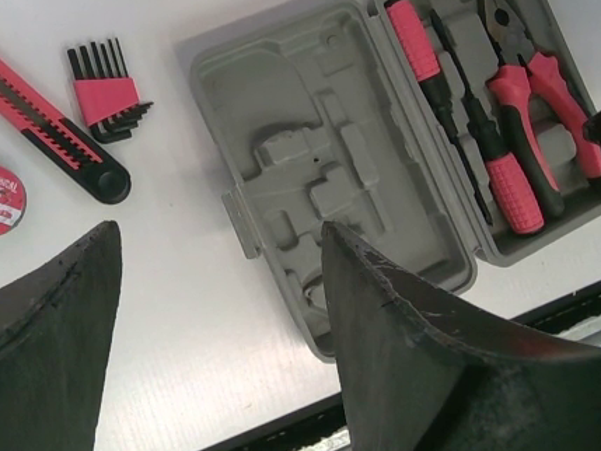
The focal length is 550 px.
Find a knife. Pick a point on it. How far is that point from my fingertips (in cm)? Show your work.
Where the fingertips would meet: at (220, 235), depth ≈ 14.9 cm
Knife: at (16, 101), depth ≈ 31.2 cm
Ahead = object depth − fingertip depth = 31.2 − 14.9 = 16.3 cm
Right of the fingertips ≈ -12.0 cm
Down from the fingertips ≈ -5.7 cm
Straight-line distance = √(ahead² + right² + down²) = √(16.3² + (-12.0)² + (-5.7)²) = 21.0 cm
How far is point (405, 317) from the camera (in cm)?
8.4
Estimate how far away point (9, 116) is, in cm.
31.0
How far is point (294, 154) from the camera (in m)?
0.33
